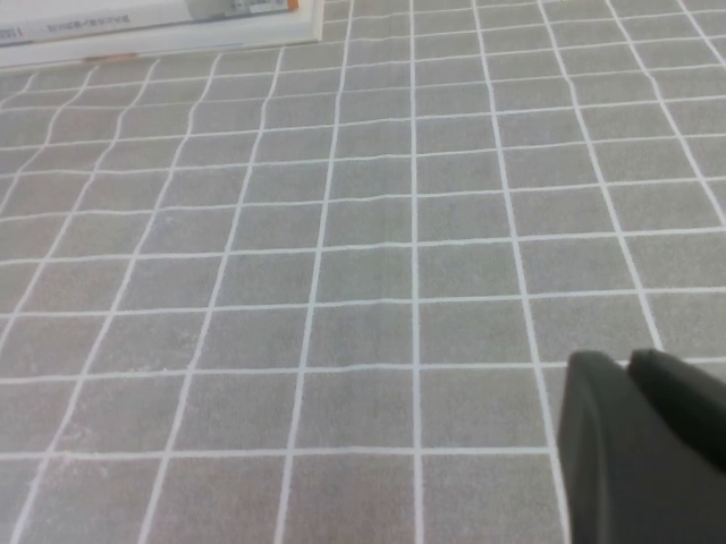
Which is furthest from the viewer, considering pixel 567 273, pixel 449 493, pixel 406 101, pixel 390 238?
pixel 406 101

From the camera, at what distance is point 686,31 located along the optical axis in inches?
18.35

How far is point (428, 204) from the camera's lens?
35.9 cm

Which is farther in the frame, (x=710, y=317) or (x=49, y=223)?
(x=49, y=223)

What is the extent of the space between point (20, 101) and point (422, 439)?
407mm

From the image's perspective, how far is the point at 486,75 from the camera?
0.453 metres

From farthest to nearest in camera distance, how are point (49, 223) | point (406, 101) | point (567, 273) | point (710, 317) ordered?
point (406, 101) > point (49, 223) > point (567, 273) > point (710, 317)

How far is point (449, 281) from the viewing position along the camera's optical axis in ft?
1.034

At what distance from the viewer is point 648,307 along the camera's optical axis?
291 millimetres

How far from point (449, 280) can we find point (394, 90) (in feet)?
0.610

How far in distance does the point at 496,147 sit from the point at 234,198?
0.151 m

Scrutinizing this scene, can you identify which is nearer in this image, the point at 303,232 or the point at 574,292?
the point at 574,292

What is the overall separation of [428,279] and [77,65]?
370 mm

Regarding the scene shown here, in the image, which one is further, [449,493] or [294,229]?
[294,229]

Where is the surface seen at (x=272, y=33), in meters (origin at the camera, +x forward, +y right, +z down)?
(0.518, -0.061, -0.186)

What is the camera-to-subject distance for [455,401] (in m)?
0.266

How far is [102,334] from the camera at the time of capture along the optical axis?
0.316 meters

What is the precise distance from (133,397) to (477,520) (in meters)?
0.147

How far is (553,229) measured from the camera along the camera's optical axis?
334mm

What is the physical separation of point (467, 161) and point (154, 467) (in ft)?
0.758

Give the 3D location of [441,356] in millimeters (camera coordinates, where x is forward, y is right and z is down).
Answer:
(284, 36, 32)

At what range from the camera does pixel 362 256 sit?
0.334 meters

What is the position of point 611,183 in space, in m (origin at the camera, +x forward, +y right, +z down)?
(0.355, 0.133, -0.050)
